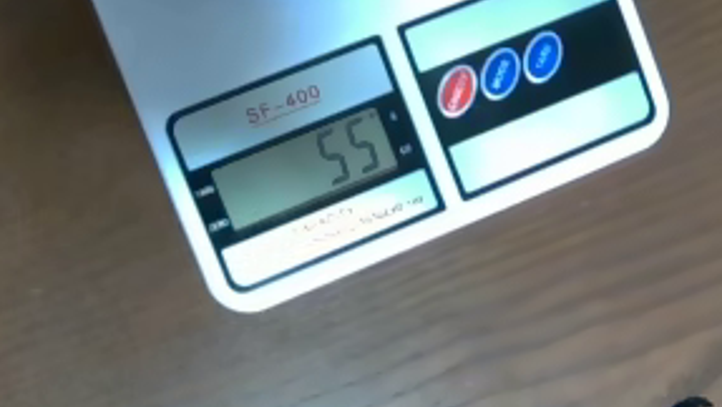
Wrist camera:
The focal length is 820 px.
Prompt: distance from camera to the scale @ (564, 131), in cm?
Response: 25.6 centimetres

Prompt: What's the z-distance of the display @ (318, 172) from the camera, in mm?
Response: 242 millimetres

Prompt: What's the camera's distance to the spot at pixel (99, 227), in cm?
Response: 24.9 centimetres

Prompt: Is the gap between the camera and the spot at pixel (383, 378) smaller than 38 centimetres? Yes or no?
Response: yes

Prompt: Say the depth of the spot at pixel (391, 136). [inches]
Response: 9.7 inches

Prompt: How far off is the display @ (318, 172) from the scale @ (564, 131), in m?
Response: 0.078 metres

